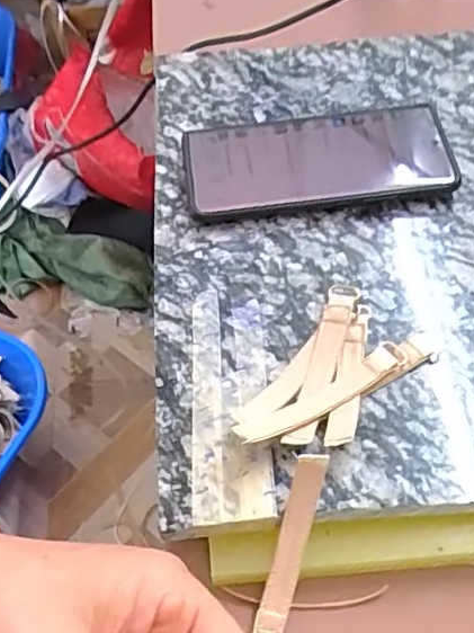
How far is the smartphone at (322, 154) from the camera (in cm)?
40.4
